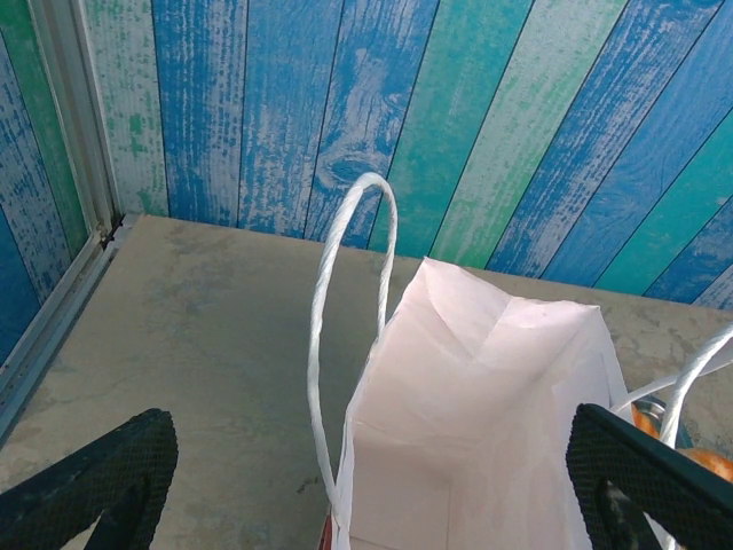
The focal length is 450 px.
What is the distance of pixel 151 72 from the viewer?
1.623ft

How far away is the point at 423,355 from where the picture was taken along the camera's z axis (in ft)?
1.011

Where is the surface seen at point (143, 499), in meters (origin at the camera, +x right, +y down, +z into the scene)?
(-0.043, 0.042, 0.084)

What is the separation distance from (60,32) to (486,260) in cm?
59.1

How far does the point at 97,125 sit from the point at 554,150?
55.9 centimetres

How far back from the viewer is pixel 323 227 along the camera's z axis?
645 millimetres

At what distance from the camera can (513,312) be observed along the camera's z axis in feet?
0.867

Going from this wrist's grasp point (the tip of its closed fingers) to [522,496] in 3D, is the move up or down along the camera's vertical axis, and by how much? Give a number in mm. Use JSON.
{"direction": "down", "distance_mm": 106}

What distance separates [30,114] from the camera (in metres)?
0.439

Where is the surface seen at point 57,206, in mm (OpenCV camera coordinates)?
(-361, -80, 515)

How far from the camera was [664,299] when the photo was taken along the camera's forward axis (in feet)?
2.471

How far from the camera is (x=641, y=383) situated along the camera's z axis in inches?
23.13

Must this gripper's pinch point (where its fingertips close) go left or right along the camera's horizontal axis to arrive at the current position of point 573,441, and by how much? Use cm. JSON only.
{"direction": "right", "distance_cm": 4.2}

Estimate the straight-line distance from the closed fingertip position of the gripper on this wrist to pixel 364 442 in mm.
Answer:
329

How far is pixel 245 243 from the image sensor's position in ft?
1.986

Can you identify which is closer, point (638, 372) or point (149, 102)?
point (149, 102)

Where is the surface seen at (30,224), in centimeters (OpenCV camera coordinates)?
(-35.7, -5.4, 46.7)

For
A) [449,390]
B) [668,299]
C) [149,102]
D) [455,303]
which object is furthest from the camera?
[668,299]

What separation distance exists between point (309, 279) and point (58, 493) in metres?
0.526

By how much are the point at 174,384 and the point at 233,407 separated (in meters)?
0.063

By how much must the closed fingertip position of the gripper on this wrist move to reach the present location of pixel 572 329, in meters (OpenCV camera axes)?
(0.117, -0.002, 0.161)

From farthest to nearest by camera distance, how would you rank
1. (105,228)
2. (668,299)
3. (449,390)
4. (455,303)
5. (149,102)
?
(668,299)
(105,228)
(149,102)
(449,390)
(455,303)

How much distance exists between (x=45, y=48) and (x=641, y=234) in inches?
30.62

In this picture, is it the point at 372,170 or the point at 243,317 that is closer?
the point at 243,317

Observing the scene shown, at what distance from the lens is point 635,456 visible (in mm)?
72

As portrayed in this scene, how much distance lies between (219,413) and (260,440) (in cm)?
4.9
